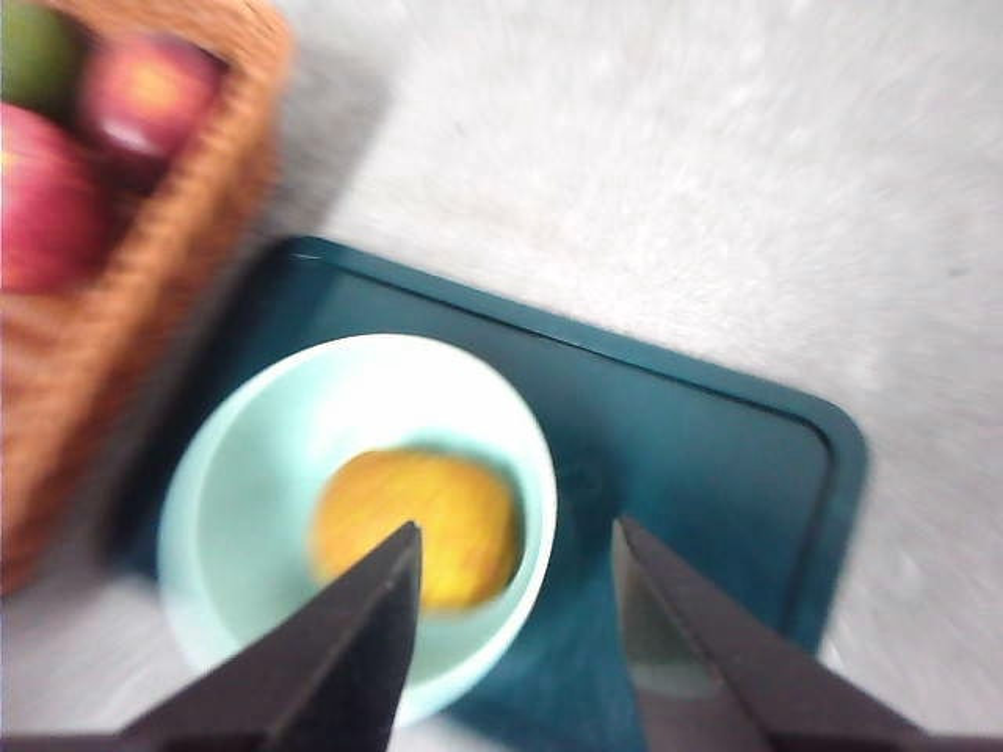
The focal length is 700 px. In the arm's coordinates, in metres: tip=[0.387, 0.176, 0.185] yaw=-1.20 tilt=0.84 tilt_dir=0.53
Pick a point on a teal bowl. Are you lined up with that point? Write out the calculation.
Teal bowl: at (342, 398)
Going straight down, the gripper lands at: (586, 637)
Offset right in the image: about -0.084 m
Offset up in the image: about 0.081 m
Image right, in the arm's axes = (cos(yaw), sin(yaw)) = (cos(-1.20), sin(-1.20)) = (0.362, -0.932)
Image up, in the arm's axes = (-sin(yaw), cos(yaw)) = (0.932, 0.362)
Move = offset right * image right + offset up * image up = -0.084 * (0.362, -0.932) + 0.081 * (0.932, 0.362) = (0.045, 0.108) m
Target = tip + move = (0.387, 0.176) + (0.045, 0.108) = (0.432, 0.284) m
Length of the move = sqrt(0.045^2 + 0.108^2) = 0.117 m
Lined up (within 0.02 m)? 0.117 >= 0.02, so no
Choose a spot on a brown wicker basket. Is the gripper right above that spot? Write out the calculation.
Brown wicker basket: at (79, 348)
Going straight down, the gripper lands at: (586, 637)
Offset right in the image: about -0.172 m
Offset up in the image: about 0.092 m
Image right, in the arm's axes = (cos(yaw), sin(yaw)) = (cos(-1.20), sin(-1.20)) = (0.362, -0.932)
Image up, in the arm's axes = (-sin(yaw), cos(yaw)) = (0.932, 0.362)
Move = offset right * image right + offset up * image up = -0.172 * (0.362, -0.932) + 0.092 * (0.932, 0.362) = (0.023, 0.194) m
Target = tip + move = (0.387, 0.176) + (0.023, 0.194) = (0.410, 0.370) m
Length of the move = sqrt(0.023^2 + 0.194^2) = 0.195 m
Lined up (within 0.02 m)? 0.195 >= 0.02, so no
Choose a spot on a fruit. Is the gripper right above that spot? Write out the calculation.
Fruit: at (57, 210)
Going straight down, the gripper lands at: (586, 637)
Offset right in the image: about -0.191 m
Offset up in the image: about 0.148 m
Image right, in the arm's axes = (cos(yaw), sin(yaw)) = (cos(-1.20), sin(-1.20)) = (0.362, -0.932)
Image up, in the arm's axes = (-sin(yaw), cos(yaw)) = (0.932, 0.362)
Move = offset right * image right + offset up * image up = -0.191 * (0.362, -0.932) + 0.148 * (0.932, 0.362) = (0.069, 0.232) m
Target = tip + move = (0.387, 0.176) + (0.069, 0.232) = (0.456, 0.408) m
Length of the move = sqrt(0.069^2 + 0.232^2) = 0.242 m
Lined up (within 0.02 m)? 0.242 >= 0.02, so no
